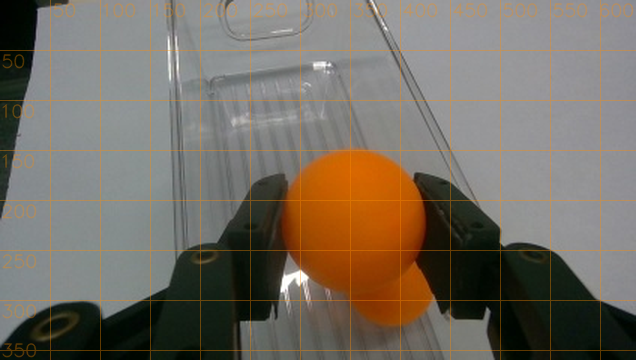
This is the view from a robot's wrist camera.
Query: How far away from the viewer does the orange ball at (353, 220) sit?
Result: 7.1 cm.
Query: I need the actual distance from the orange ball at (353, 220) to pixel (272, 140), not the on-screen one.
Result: 14.8 cm.
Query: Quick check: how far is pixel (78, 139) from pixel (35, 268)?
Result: 8.3 cm.
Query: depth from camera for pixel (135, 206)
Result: 19.0 cm.
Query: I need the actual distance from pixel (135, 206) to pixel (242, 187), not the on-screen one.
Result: 6.3 cm.
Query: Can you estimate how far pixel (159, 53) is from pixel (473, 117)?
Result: 23.5 cm.
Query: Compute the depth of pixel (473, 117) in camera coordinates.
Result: 22.5 cm.
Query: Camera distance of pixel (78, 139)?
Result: 21.0 cm.
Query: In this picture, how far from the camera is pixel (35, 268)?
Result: 17.3 cm.
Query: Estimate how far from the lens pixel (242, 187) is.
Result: 19.4 cm.
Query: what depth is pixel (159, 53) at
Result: 24.5 cm.
